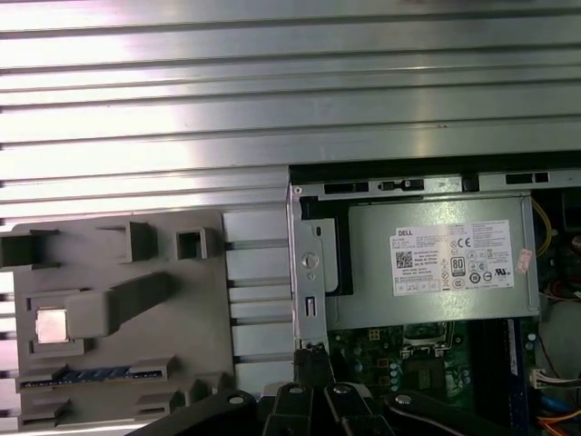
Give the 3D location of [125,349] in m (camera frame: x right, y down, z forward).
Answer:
(-0.170, 0.131, 0.368)

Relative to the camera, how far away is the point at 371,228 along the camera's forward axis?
225mm

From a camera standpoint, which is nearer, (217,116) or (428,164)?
(428,164)

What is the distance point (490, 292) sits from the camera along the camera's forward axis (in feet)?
0.741

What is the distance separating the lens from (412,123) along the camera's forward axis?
0.390 meters

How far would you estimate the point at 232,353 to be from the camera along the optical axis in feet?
1.224

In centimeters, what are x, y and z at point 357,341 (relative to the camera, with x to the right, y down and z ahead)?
(6.7, 12.0, 36.0)

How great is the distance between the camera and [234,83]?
1.268 feet

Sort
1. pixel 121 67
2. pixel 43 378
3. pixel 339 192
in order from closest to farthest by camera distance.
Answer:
pixel 339 192, pixel 43 378, pixel 121 67

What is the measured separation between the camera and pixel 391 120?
0.390m

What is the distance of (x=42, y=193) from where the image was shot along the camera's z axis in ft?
1.240

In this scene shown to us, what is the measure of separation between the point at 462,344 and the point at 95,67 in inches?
19.09

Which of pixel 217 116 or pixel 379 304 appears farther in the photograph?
pixel 217 116

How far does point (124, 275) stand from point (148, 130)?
0.155 meters

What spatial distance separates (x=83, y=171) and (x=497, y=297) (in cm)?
39.7

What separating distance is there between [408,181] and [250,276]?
21.5cm

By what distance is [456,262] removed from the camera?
226mm

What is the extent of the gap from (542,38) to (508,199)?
0.958ft

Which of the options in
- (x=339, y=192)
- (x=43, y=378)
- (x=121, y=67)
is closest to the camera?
(x=339, y=192)

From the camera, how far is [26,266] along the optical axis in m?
0.330

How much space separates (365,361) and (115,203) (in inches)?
12.09

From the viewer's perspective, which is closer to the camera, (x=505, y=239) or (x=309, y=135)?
(x=505, y=239)

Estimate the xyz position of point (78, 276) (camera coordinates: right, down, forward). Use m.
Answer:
(-0.220, 0.056, 0.369)
